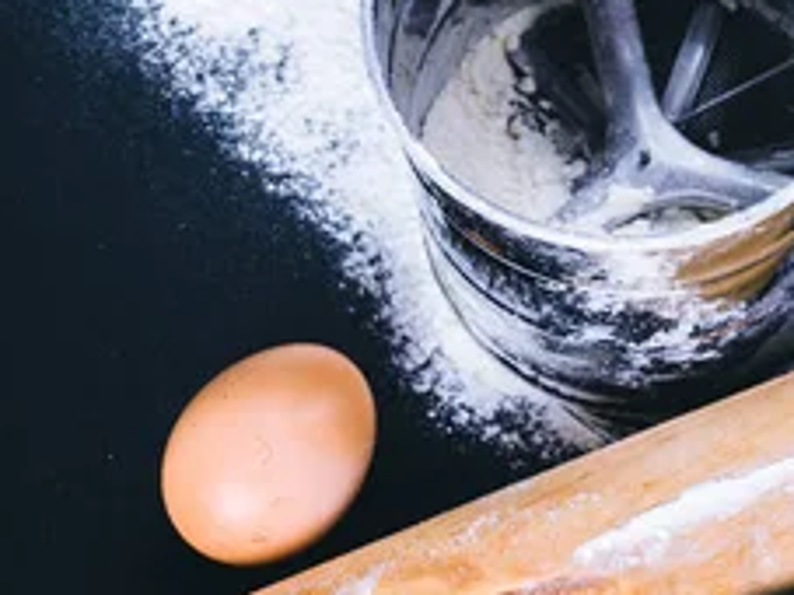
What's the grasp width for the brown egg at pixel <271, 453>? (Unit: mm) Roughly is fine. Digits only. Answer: 42
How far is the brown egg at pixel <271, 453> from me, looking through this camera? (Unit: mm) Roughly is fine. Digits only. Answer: 969
